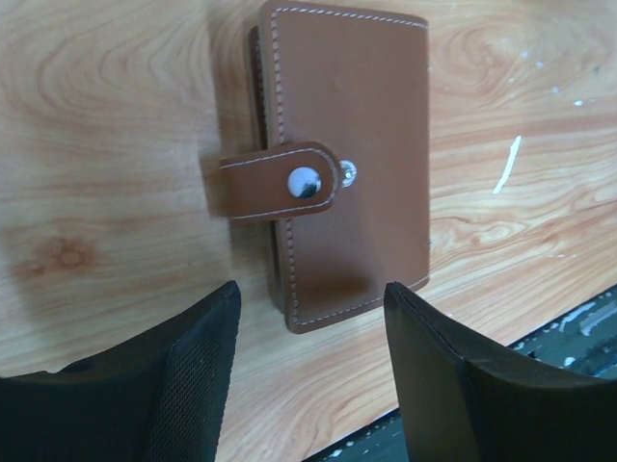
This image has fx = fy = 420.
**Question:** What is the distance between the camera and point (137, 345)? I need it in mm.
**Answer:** 87 mm.

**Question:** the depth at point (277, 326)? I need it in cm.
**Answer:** It's about 16.5 cm away.

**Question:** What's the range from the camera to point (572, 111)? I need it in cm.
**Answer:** The camera is 24.3 cm from point (572, 111).

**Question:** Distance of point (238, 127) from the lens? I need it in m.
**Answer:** I'd estimate 0.144 m.

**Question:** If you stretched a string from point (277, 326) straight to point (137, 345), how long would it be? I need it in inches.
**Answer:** Approximately 3.3 in.

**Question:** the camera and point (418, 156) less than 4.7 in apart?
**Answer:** no

